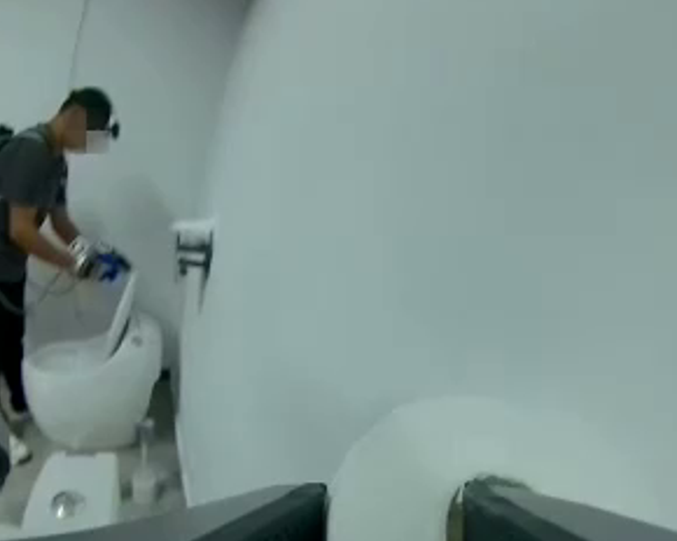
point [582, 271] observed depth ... 13.2 cm
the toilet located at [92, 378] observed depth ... 118.9 cm
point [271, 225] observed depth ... 54.3 cm
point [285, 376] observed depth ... 41.1 cm
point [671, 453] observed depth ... 8.4 cm
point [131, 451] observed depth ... 131.6 cm
